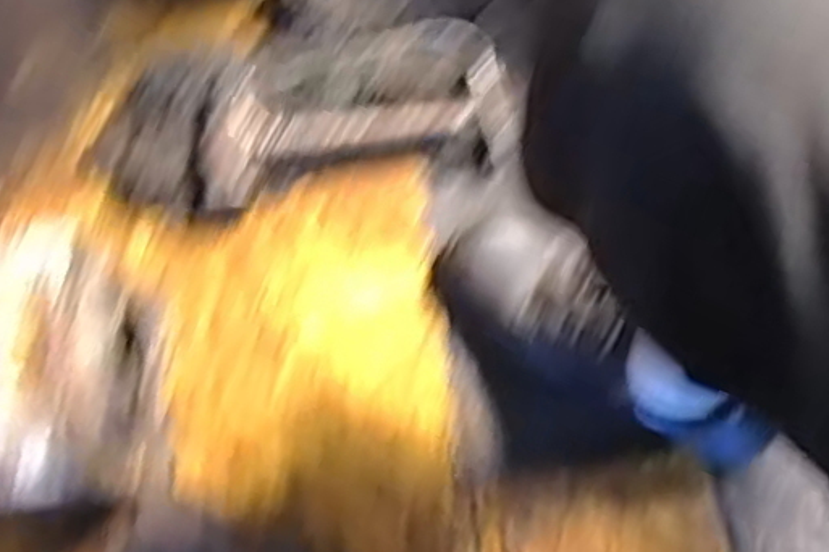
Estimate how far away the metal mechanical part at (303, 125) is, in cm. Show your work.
Opposite edges: (92, 150), (512, 86)
Physical span ≈ 35.9 cm
Span in the image = √((512 − 92)² + (150 − 86)²) = 425 px
Focal length ≈ 980 px
Distance from the camera = focal length × physical span ÷ span in the image = 980 × 35.9 ÷ 425 = 82.8 cm
